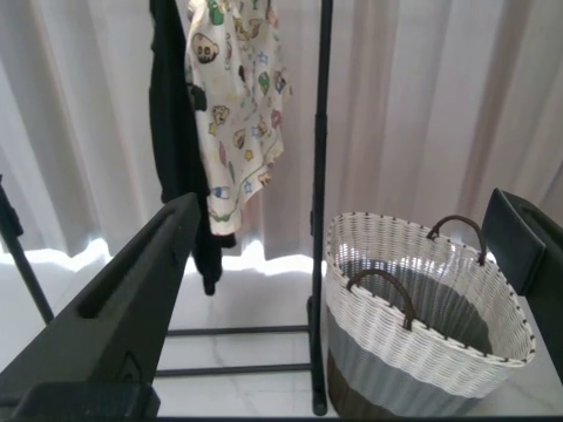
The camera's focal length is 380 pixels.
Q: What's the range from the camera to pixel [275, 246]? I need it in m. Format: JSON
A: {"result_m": 1.419}
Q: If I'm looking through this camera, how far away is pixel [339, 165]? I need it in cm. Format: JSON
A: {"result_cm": 122.2}
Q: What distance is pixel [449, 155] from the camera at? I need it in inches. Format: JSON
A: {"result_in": 46.9}
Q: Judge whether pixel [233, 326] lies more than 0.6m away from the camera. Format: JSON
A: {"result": true}
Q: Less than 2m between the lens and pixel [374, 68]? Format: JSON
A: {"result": true}
